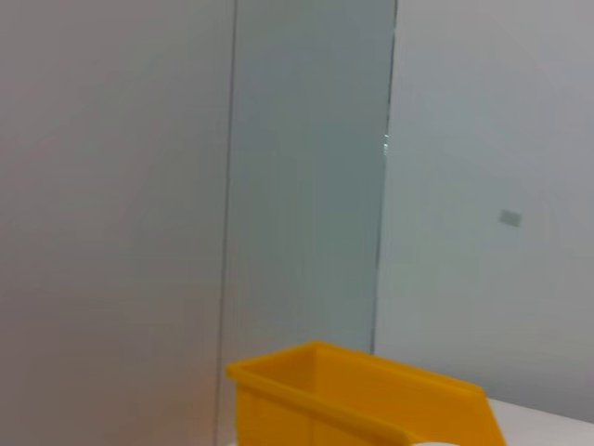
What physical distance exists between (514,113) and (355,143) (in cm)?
25.5

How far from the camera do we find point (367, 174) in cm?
87.8

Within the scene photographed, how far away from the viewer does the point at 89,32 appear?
1.445ft

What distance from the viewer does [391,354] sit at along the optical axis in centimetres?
94.5

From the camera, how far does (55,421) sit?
44.5cm

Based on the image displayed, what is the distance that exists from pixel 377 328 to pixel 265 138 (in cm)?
44.4

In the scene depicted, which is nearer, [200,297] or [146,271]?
[146,271]

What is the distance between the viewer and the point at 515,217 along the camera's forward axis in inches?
34.58

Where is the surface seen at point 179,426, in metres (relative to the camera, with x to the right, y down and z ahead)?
(-0.109, 0.197, 0.562)

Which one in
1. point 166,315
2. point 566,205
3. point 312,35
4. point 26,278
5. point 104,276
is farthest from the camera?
point 566,205

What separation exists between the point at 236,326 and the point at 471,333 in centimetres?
45.1

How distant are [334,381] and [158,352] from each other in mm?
187

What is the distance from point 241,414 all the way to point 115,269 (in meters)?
0.172

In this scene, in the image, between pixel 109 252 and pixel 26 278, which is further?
pixel 109 252

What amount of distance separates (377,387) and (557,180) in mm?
489

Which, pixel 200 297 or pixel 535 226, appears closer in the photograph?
pixel 200 297

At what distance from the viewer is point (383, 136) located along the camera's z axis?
0.921m

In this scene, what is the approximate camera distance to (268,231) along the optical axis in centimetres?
66.2

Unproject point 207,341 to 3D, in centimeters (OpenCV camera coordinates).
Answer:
(-8.6, 11.9, 58.5)

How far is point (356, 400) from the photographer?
22.70 inches

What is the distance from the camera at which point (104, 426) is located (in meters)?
0.484

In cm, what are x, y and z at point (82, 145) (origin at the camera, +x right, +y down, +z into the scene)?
(-16.2, -6.3, 44.4)

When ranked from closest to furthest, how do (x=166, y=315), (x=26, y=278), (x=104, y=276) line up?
(x=26, y=278) < (x=104, y=276) < (x=166, y=315)
